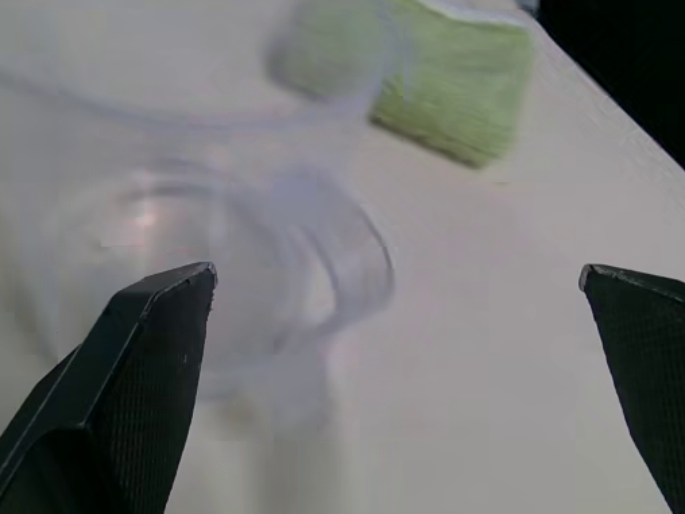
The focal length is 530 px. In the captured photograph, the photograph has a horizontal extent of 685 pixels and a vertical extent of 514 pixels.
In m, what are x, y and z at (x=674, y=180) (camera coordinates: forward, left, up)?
(0.338, -0.205, 0.048)

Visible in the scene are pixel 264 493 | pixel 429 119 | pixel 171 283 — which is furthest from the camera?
pixel 429 119

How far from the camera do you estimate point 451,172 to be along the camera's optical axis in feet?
0.883

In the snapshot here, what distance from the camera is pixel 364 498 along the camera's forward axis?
0.515 ft

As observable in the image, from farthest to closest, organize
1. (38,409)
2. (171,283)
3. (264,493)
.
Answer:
(264,493), (171,283), (38,409)

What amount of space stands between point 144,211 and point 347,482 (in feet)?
0.409

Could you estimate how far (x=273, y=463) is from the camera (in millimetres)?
155

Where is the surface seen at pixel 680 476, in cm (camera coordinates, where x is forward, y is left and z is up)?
(7.5, -4.6, -3.0)

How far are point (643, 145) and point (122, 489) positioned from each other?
0.383 meters

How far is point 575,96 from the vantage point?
1.194 ft

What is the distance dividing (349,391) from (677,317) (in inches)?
4.56

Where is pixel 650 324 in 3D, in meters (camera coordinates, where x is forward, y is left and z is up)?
(0.083, -0.046, -0.010)

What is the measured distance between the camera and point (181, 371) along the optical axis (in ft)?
0.265

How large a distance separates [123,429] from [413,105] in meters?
0.234

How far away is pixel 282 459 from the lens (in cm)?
15.7

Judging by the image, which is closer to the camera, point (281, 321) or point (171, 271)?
point (171, 271)

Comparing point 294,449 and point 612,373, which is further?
point 294,449

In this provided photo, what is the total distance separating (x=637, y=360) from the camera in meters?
0.086

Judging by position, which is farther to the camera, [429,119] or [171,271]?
[429,119]

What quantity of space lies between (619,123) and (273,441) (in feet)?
1.059

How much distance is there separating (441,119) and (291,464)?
18.2 centimetres

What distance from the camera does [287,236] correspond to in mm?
218

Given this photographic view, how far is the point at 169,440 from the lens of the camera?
0.075 metres
